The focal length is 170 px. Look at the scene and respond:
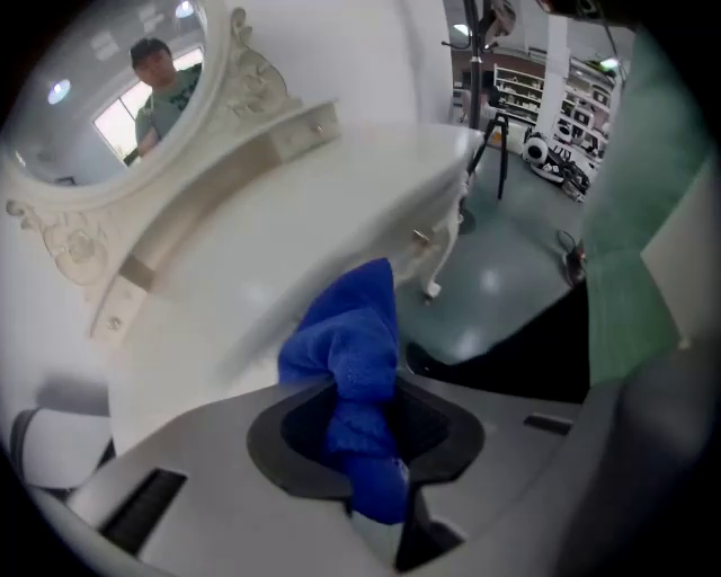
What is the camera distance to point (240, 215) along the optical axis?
0.22m

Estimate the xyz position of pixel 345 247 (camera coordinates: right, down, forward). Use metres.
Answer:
(-0.013, -0.035, 0.141)

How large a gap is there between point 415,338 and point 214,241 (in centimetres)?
84.5

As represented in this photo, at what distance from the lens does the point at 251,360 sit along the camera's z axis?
0.13m

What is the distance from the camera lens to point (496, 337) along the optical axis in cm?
73.3

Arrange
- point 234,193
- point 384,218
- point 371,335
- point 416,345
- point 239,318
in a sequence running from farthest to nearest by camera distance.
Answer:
1. point 416,345
2. point 234,193
3. point 384,218
4. point 239,318
5. point 371,335

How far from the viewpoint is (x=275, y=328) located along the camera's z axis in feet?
0.43

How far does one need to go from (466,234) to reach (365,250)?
1.17 m

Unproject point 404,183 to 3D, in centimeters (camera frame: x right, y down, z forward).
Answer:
(4.9, -11.6, 16.7)

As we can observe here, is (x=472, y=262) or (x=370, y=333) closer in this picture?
(x=370, y=333)

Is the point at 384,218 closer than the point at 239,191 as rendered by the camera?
Yes

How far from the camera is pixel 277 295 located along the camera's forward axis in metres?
0.12

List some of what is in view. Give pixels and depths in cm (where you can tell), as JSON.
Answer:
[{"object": "blue cloth", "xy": [348, 337], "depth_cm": 9.2}, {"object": "carved oval mirror", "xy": [96, 101]}, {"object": "cream tabletop", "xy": [214, 304], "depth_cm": 14.0}]

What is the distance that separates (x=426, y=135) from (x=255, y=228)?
346 mm

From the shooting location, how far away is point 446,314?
2.726 feet

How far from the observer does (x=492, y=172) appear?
1324mm

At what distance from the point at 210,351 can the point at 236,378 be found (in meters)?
0.03

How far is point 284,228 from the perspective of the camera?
171mm
